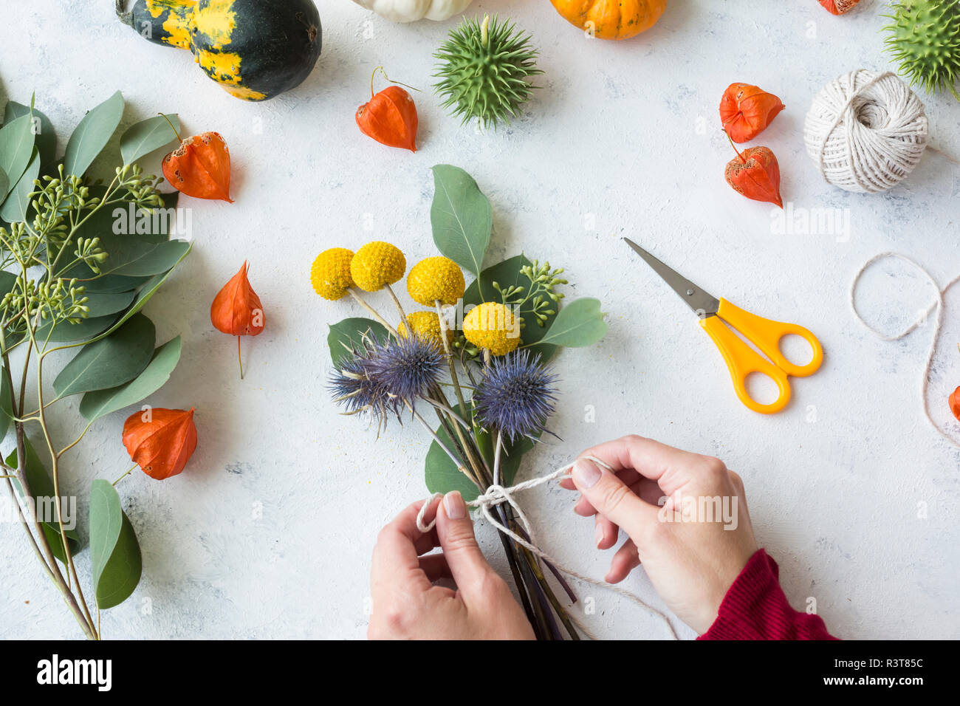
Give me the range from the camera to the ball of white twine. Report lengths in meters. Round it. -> The ball of white twine appears at a camera distance of 0.58m.
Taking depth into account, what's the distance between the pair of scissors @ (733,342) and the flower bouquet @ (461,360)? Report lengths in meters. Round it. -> The distance separating the pair of scissors @ (733,342) and the flower bouquet @ (461,360) is roughly 0.19m.
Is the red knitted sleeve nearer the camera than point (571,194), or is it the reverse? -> Between point (571,194) and the red knitted sleeve, the nearer to the camera turns out to be the red knitted sleeve.
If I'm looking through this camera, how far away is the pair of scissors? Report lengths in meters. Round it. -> The z-distance from the camera to the pair of scissors is 0.60m.
